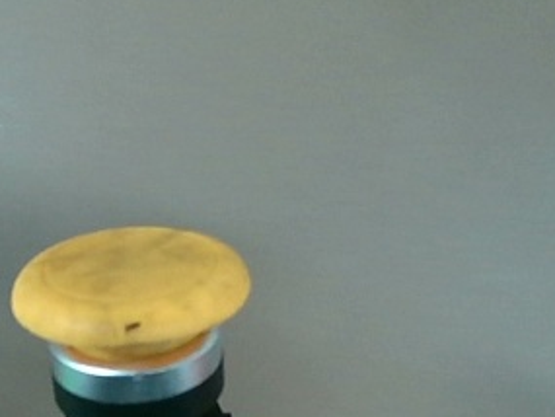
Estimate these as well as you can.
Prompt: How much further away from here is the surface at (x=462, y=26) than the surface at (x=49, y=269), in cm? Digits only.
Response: 20.7

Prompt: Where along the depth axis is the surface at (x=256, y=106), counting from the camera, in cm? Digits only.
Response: 33.7

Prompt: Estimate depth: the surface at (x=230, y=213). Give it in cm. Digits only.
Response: 33.4

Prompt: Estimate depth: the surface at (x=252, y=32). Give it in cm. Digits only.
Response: 33.9

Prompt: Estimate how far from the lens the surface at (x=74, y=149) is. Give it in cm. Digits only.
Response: 34.0

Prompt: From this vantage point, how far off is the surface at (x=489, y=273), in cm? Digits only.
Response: 32.5

